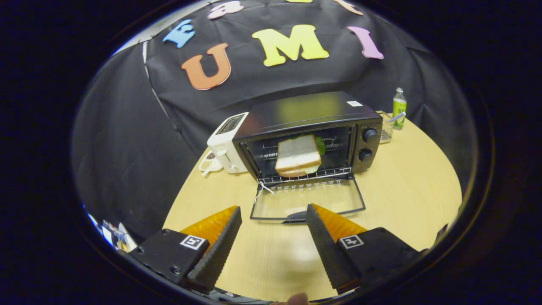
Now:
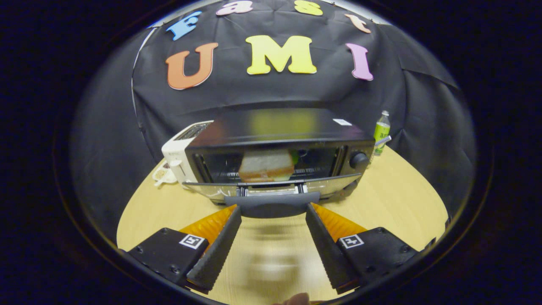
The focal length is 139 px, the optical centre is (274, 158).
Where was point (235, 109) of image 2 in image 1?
[263, 100]
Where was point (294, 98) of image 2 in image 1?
[314, 82]
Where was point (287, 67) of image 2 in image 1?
[300, 55]
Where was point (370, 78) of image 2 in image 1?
[381, 56]
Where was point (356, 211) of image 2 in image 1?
[376, 184]
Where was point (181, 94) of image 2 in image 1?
[209, 93]
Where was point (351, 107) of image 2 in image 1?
[370, 85]
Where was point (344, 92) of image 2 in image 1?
[359, 71]
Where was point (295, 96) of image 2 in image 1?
[315, 80]
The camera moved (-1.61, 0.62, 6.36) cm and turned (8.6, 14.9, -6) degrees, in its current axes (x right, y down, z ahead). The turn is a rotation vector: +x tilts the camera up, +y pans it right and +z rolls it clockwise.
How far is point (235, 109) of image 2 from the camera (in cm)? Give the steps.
In image 1: (263, 100)
Lens distortion: too large to triangulate
Depth ≈ 58.9 cm
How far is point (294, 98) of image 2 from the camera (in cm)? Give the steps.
In image 1: (314, 82)
Lens distortion: too large to triangulate
Depth ≈ 59.1 cm
